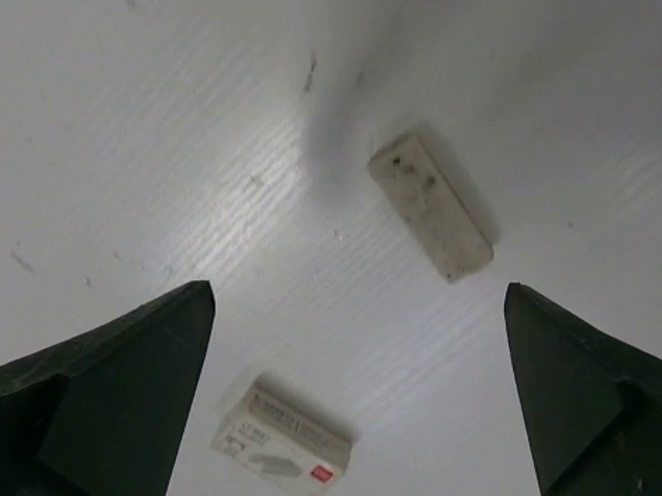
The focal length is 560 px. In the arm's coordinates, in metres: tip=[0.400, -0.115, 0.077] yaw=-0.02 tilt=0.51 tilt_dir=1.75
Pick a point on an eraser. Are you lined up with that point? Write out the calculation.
Eraser: at (430, 206)
Where the gripper would land: (381, 216)
Offset right in the image ≈ 0.018 m
Offset up in the image ≈ 0.006 m
Image right, in the arm's axes = (cos(yaw), sin(yaw)) = (cos(-0.02), sin(-0.02)) = (1.000, -0.020)
Image up, in the arm's axes = (-sin(yaw), cos(yaw)) = (0.020, 1.000)
Move = offset right * image right + offset up * image up = 0.018 * (1.000, -0.020) + 0.006 * (0.020, 1.000) = (0.018, 0.006) m
Target = tip + move = (0.400, -0.115) + (0.018, 0.006) = (0.418, -0.109) m
Distance to move = sqrt(0.018^2 + 0.006^2) = 0.019 m
Lined up (within 0.02 m)? 0.019 < 0.02, so yes
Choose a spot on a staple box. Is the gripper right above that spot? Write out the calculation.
Staple box: at (282, 441)
Where the gripper would land: (381, 216)
Offset right in the image ≈ -0.040 m
Offset up in the image ≈ -0.100 m
Image right, in the arm's axes = (cos(yaw), sin(yaw)) = (cos(-0.02), sin(-0.02)) = (1.000, -0.020)
Image up, in the arm's axes = (-sin(yaw), cos(yaw)) = (0.020, 1.000)
Move = offset right * image right + offset up * image up = -0.040 * (1.000, -0.020) + (-0.100) * (0.020, 1.000) = (-0.042, -0.099) m
Target = tip + move = (0.400, -0.115) + (-0.042, -0.099) = (0.358, -0.214) m
Distance to move = sqrt((-0.042)^2 + (-0.099)^2) = 0.108 m
Lined up (within 0.02 m)? 0.108 >= 0.02, so no
